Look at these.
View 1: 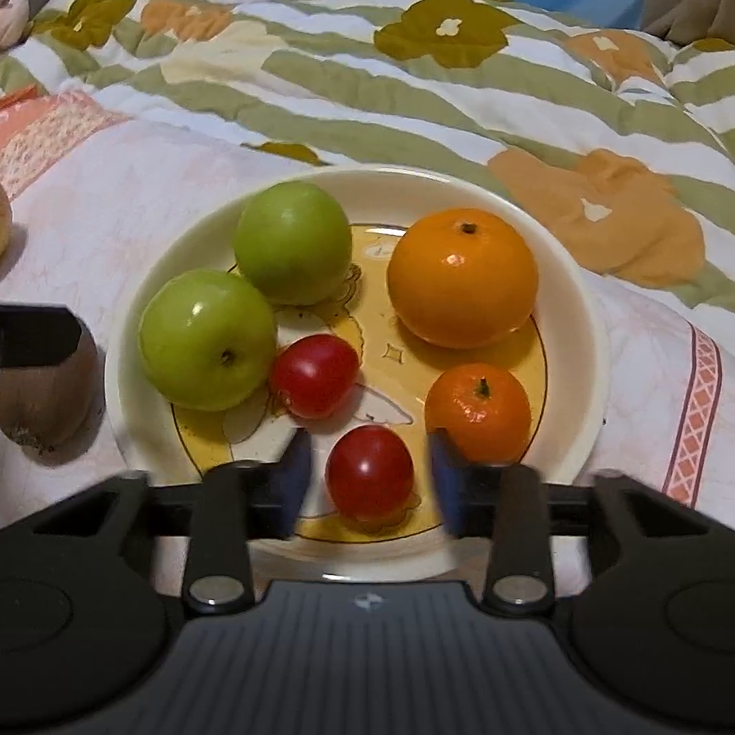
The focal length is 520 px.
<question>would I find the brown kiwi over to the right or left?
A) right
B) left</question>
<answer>B</answer>
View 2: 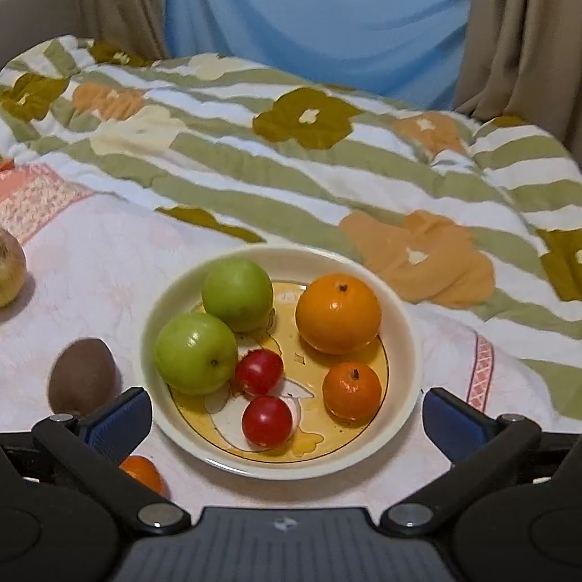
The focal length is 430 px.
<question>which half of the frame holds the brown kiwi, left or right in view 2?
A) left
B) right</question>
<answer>A</answer>
